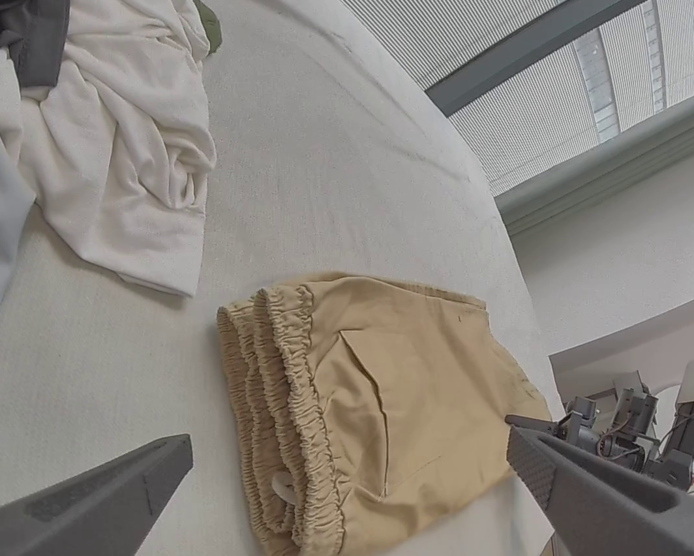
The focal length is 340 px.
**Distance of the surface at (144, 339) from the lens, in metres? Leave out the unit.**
0.160

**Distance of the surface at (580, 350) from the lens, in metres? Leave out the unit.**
1.747

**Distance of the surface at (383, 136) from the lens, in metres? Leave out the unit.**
0.548

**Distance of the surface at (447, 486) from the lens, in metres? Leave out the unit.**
0.262

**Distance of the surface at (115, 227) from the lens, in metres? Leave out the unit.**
0.157

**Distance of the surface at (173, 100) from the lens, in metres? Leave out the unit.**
0.178

